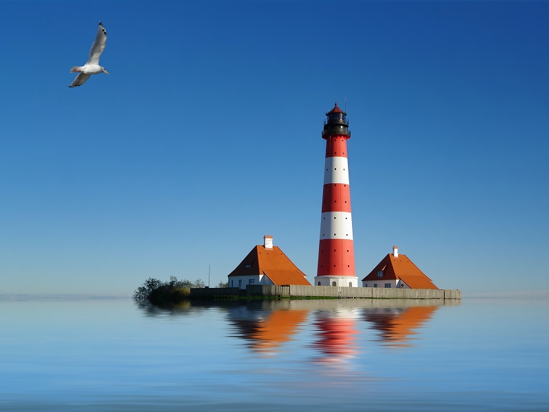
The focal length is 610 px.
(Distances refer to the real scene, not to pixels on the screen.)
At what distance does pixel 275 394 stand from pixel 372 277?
65483 millimetres

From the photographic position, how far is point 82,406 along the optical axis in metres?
9.14

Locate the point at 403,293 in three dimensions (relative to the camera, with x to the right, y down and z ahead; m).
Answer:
(14.08, 9.53, 67.10)

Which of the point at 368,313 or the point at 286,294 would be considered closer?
the point at 368,313

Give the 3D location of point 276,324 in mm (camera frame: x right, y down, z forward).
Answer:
(84, 4763, 24660)

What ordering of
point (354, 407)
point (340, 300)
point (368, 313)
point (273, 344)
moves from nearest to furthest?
point (354, 407), point (273, 344), point (368, 313), point (340, 300)

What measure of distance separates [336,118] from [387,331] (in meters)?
44.7

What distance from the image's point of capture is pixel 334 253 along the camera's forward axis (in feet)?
203

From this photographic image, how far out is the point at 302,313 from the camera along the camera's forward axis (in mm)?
33026

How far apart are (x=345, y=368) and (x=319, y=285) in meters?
49.2

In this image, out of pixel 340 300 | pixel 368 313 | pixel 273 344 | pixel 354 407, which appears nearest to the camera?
pixel 354 407

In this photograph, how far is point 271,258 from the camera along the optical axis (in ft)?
216

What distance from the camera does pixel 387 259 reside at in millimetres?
74153

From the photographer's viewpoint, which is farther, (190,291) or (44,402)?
(190,291)

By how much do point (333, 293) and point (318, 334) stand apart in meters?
40.9

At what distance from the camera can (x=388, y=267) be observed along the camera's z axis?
72902 millimetres

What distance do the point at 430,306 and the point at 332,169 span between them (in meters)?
18.9

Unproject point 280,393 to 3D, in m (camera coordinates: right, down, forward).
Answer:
(0.10, 3.03, 9.89)

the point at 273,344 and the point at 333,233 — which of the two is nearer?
the point at 273,344

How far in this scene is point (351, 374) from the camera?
1177 cm

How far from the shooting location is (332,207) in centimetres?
6156

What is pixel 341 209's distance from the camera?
6158cm

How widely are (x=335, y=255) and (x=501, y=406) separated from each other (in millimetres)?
52801
